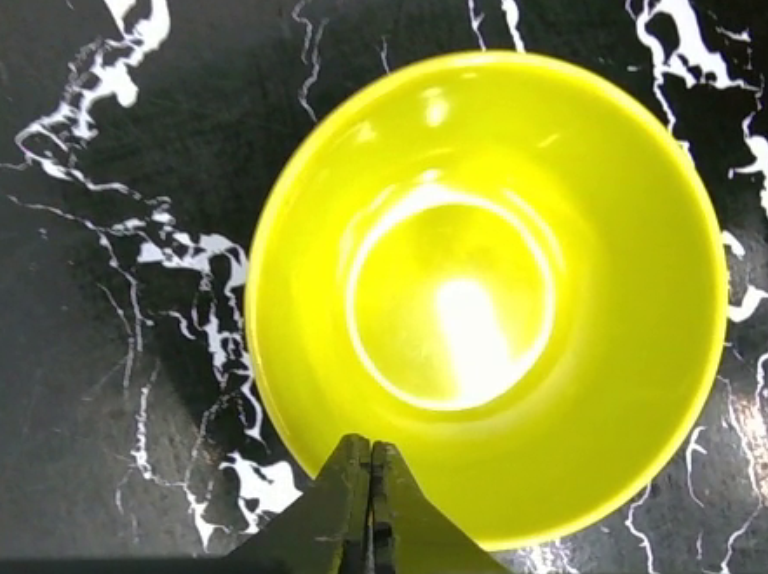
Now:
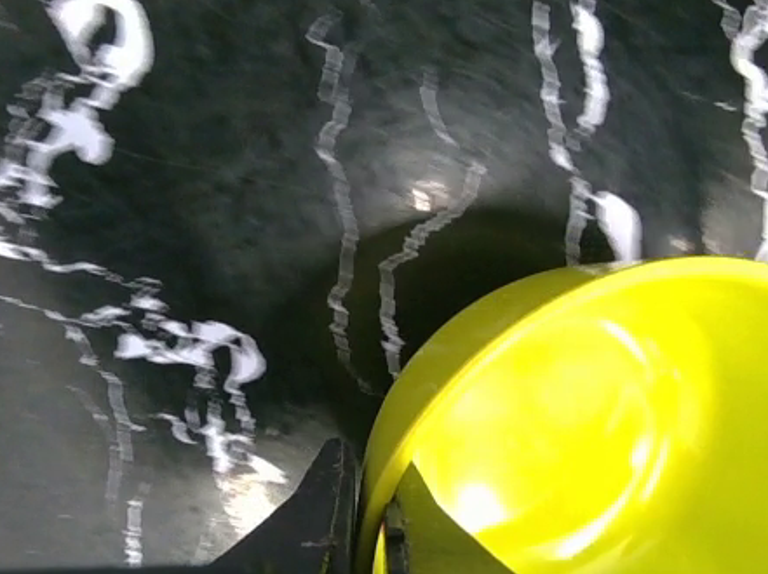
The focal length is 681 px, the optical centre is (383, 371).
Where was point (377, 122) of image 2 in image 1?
[342, 77]
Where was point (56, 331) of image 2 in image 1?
[91, 238]
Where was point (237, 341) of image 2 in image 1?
[234, 251]
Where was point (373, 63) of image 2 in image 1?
[339, 33]
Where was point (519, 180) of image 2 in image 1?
hidden
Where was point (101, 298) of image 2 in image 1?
[128, 212]
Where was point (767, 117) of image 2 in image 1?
[664, 76]
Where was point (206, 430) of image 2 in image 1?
[208, 328]
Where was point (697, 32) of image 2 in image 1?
[599, 10]
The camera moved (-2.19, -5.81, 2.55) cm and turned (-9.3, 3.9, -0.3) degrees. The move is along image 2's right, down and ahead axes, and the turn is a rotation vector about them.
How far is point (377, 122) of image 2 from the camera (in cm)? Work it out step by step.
Match in image 1: (342, 77)
Lens distortion: small
With the camera's turn undone = (342, 77) rotated by (9.3, -3.9, 0.3) degrees = (291, -68)
Parallax in y = -68 − 122 = -190 px
Pixels from centre = -68 − 371 = -439 px
Depth = (focal length × move down − pixels from centre × move ahead) / parallax = (681 × (-5.81) − (-439) × 2.55) / (-190) = (-3956.61 − (-1119.45)) / (-190) = -2837.16 / (-190) = 14.9 cm
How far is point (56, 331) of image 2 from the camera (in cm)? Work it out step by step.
Match in image 1: (91, 238)
Lens distortion: small
With the camera's turn undone = (91, 238) rotated by (9.3, -3.9, 0.3) degrees = (20, 110)
Parallax in y = 110 − 331 = -221 px
Pixels from centre = 110 − 371 = -261 px
Depth = (focal length × move down − pixels from centre × move ahead) / parallax = (681 × (-5.81) − (-261) × 2.55) / (-221) = (-3956.61 − (-665.55)) / (-221) = -3291.06 / (-221) = 14.9 cm
